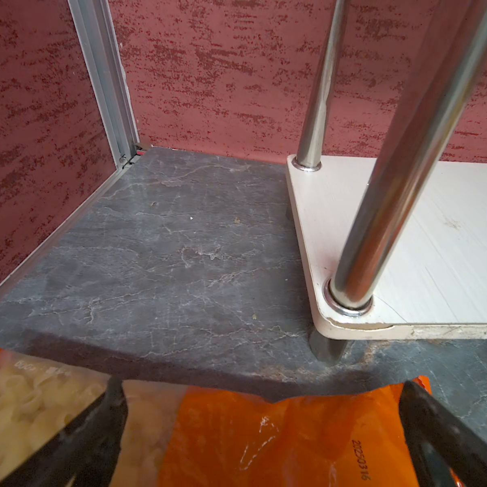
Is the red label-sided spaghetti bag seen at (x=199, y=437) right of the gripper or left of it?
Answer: Left
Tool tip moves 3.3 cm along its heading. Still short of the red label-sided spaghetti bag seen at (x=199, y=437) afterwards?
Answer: No
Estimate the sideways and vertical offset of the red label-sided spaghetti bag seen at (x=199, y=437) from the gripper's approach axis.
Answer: Left 2.9 cm, down 4.7 cm
